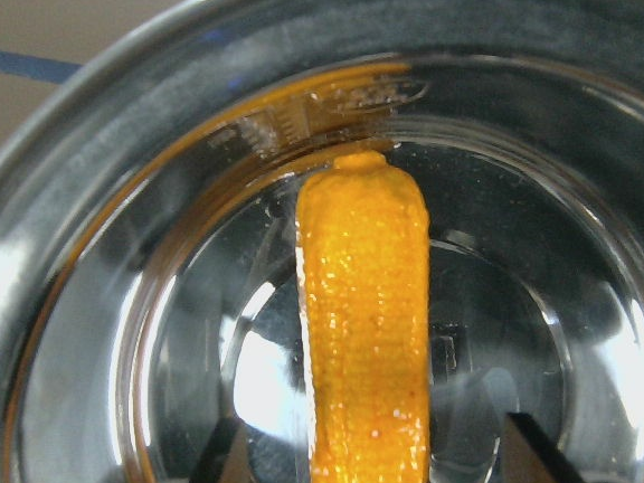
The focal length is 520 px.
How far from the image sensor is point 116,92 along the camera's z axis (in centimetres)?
12.4

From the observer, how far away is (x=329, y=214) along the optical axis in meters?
0.16

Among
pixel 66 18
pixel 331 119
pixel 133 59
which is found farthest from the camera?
pixel 66 18

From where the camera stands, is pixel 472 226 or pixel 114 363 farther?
pixel 472 226

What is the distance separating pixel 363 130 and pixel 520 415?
10.0cm

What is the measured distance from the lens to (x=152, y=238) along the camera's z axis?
161 millimetres

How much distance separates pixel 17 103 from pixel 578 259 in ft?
0.79

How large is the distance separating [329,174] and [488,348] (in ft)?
0.30

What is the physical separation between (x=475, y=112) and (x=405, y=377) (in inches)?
3.40

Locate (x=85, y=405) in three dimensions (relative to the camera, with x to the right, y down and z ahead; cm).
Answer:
(-7.3, 5.1, 16.1)

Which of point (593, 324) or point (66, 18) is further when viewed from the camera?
point (66, 18)

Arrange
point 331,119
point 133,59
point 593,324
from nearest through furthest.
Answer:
point 133,59
point 331,119
point 593,324

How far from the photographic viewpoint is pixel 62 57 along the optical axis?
0.760 feet

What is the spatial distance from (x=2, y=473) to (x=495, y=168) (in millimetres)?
171

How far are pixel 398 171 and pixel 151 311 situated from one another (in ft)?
0.32

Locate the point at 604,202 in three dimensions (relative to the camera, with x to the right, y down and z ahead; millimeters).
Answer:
(93, -13, 167)

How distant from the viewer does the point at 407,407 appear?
0.532 ft

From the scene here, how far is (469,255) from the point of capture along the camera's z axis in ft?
0.65

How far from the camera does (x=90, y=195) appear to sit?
0.427 ft

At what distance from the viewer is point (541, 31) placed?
0.425 feet

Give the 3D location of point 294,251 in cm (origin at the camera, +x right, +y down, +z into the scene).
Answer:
(-1.0, 0.4, 19.7)

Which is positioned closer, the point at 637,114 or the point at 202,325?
the point at 637,114

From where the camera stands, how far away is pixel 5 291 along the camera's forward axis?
0.405ft
